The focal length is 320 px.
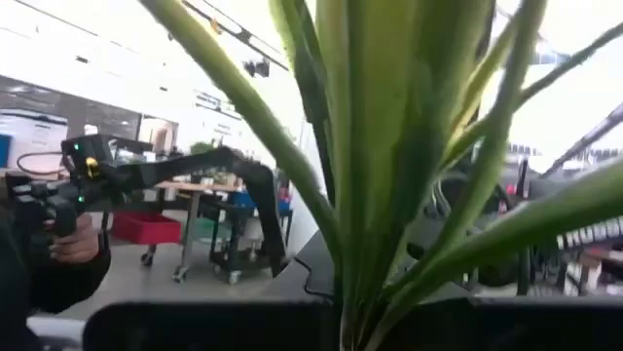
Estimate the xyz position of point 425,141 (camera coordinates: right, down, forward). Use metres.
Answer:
(0.024, -0.007, 0.066)

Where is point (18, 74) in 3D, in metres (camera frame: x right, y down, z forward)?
(-3.042, -1.055, 3.236)

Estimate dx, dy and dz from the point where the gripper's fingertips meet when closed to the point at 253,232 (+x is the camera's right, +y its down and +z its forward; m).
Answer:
(-0.672, 0.608, 3.452)

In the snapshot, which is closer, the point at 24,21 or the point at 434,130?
the point at 434,130

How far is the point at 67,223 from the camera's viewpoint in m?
0.473

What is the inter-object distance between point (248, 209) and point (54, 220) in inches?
117.87

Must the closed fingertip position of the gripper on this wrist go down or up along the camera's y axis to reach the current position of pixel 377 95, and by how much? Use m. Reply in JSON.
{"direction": "up", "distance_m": 0.035}

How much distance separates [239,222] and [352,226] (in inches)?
135.61

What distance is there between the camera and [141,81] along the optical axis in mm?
4194

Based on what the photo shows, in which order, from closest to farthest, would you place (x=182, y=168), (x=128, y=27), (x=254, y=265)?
1. (x=182, y=168)
2. (x=254, y=265)
3. (x=128, y=27)

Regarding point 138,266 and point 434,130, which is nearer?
point 434,130

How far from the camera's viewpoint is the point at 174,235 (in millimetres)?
3151

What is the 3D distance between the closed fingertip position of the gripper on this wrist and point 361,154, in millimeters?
47

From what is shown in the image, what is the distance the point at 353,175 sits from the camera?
7.0cm

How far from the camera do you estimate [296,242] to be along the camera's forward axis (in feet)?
12.494

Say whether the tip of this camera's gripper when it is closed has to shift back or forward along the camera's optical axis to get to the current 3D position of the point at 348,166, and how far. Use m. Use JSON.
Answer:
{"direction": "back", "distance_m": 0.040}

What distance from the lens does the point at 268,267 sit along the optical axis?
3653 millimetres

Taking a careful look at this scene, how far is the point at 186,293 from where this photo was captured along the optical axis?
2.811m

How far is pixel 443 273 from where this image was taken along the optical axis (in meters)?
0.064

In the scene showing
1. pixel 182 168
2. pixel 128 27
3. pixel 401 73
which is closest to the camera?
pixel 401 73

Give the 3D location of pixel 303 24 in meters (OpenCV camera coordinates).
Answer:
(-0.002, -0.031, 0.064)

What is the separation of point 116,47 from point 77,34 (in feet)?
1.334

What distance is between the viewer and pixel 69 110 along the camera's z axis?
11.701ft

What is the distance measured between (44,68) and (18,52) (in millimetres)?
228

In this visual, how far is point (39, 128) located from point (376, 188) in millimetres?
4237

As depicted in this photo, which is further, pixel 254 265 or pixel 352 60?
pixel 254 265

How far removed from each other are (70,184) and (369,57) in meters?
0.592
